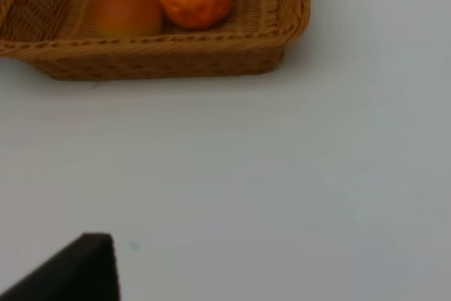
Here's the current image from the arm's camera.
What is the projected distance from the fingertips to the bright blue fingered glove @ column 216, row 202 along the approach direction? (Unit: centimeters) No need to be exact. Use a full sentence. There isn't a bright blue fingered glove in this view.
At which pixel can you see the light tan basket, and how far away, in centimeters? column 55, row 59, 49cm
